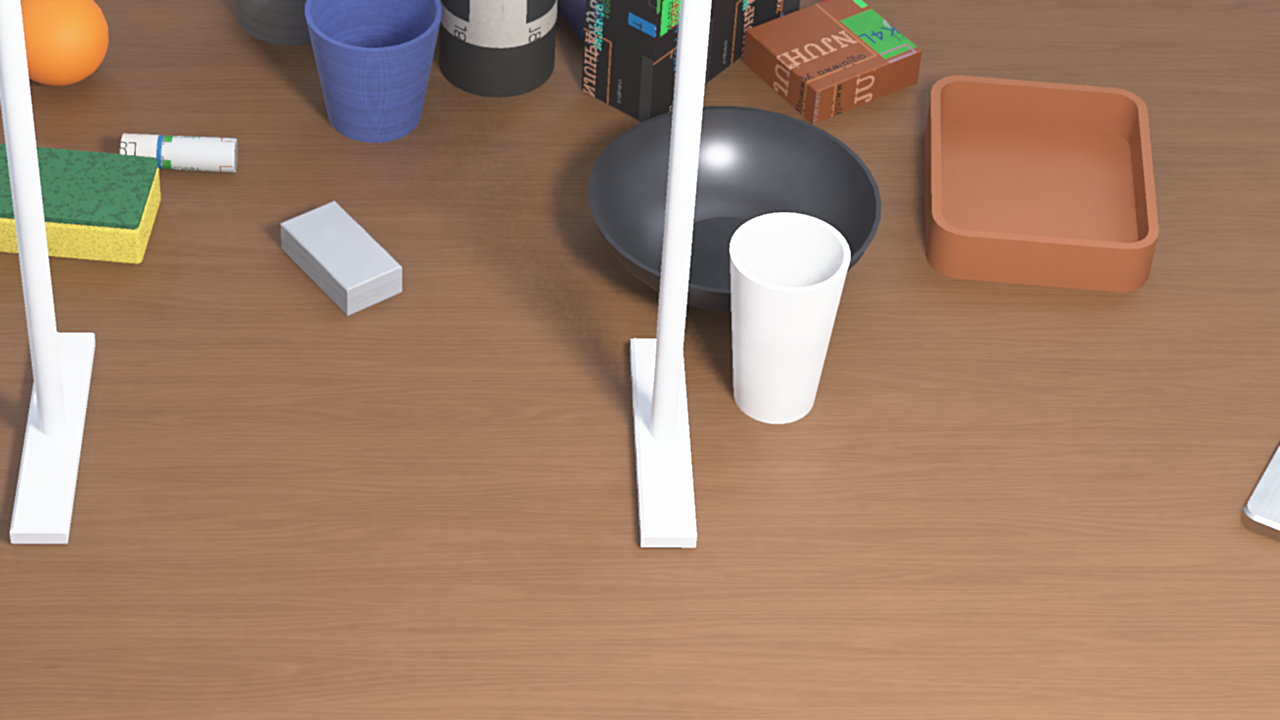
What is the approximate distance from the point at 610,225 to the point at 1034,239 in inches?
10.02

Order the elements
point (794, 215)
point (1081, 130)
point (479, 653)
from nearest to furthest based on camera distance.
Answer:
point (479, 653) → point (794, 215) → point (1081, 130)

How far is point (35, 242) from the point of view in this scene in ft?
5.140

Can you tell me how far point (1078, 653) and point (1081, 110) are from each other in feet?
1.483

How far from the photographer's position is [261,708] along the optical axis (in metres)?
1.540

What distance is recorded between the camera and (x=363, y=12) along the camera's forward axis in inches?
74.59

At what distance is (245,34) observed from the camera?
196.1 centimetres

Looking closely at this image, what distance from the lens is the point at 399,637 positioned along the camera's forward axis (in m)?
1.581

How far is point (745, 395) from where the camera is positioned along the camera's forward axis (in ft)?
5.609

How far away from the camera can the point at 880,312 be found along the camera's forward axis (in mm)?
1791

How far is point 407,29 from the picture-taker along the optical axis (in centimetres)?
189.6

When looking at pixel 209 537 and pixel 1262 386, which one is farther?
pixel 1262 386

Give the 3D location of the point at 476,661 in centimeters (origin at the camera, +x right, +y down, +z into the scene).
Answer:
(-8.6, 15.8, 157.1)

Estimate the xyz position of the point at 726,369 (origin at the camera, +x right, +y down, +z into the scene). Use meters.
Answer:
(0.050, 0.006, 1.747)

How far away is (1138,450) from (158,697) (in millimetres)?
574

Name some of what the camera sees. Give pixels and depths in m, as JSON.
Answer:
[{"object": "tray", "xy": [1039, 184], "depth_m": 1.883}, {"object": "cup", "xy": [783, 311], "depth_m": 1.646}]

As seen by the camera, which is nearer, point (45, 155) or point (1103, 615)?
point (1103, 615)

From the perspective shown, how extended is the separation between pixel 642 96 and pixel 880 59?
159 millimetres
